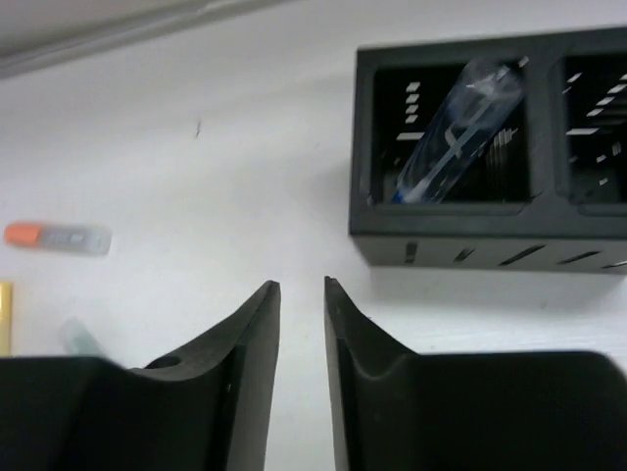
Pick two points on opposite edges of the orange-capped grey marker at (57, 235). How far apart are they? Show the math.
Physical span: about 2.7 cm
Opposite edges: (56, 251), (58, 224)
Span in pixels = sqrt((58 - 56)^2 + (251 - 224)^2) = 27 px
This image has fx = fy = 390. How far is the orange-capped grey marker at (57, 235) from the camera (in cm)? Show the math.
Depth = focal length * physical span / span in pixels = 390 * 2.7 / 27 = 39.0 cm
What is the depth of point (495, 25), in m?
0.335
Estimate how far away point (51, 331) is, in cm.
37.0
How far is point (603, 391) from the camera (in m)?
0.031
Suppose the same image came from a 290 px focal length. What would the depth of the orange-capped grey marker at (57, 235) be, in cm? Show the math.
Depth = focal length * physical span / span in pixels = 290 * 2.7 / 27 = 29.0 cm
